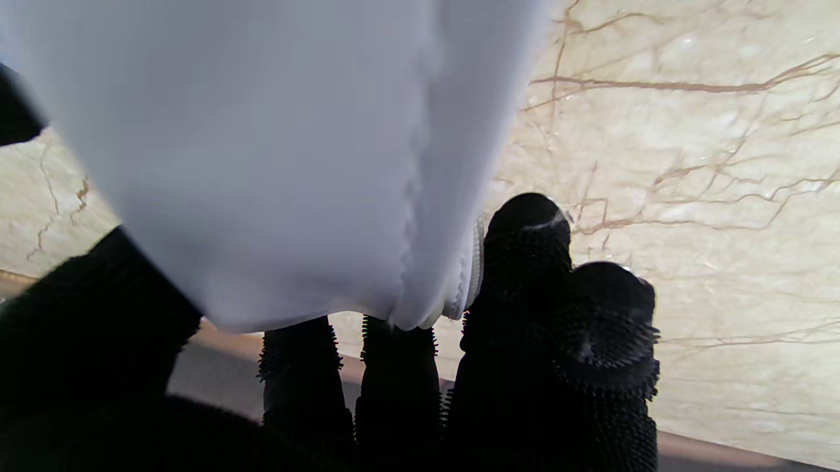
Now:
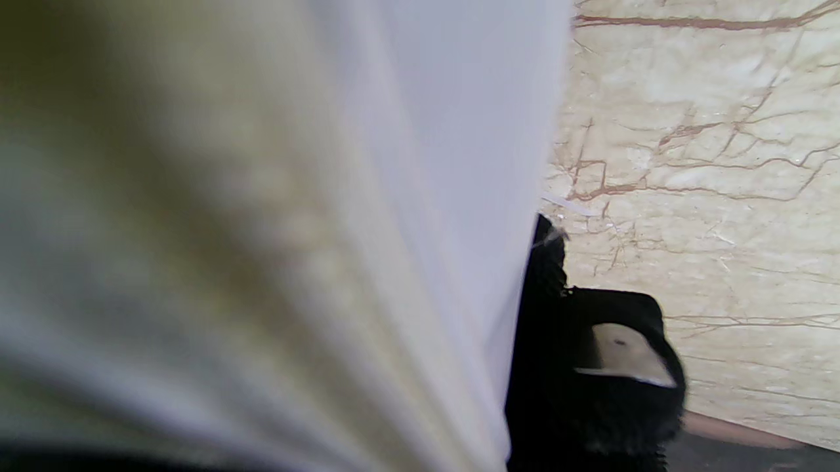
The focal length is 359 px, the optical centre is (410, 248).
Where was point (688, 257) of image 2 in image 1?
[679, 283]
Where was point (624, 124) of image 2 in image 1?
[624, 167]
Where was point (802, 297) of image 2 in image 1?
[778, 315]
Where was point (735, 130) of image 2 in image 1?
[716, 171]
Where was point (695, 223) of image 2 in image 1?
[684, 251]
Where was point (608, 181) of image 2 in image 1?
[608, 216]
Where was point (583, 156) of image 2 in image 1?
[587, 195]
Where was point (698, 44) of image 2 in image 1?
[686, 103]
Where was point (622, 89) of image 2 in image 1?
[623, 138]
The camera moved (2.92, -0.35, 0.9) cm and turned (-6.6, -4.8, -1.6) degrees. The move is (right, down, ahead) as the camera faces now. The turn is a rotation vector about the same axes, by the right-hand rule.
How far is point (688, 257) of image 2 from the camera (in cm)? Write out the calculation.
In image 1: (679, 283)
Lens distortion: small
With the camera's turn undone = (679, 283) rotated by (6.6, 4.8, 1.6) degrees = (727, 251)
Shift in x = 727 − 688 = 39 px
Pixels from centre = 727 − 410 = 317 px
Depth = (focal length × move right − pixels from centre × move ahead) / shift = (359 × 2.92 − 317 × 0.9) / 39 = (1048.28 − 285.3) / 39 = 762.98 / 39 = 19.6 cm
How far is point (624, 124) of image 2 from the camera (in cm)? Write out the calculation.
In image 1: (624, 167)
Lens distortion: small
With the camera's turn undone = (624, 167) rotated by (6.6, 4.8, 1.6) degrees = (678, 123)
Shift in x = 678 − 624 = 54 px
Pixels from centre = 678 − 410 = 268 px
Depth = (focal length × move right − pixels from centre × move ahead) / shift = (359 × 2.92 − 268 × 0.9) / 54 = (1048.28 − 241.2) / 54 = 807.08 / 54 = 14.9 cm
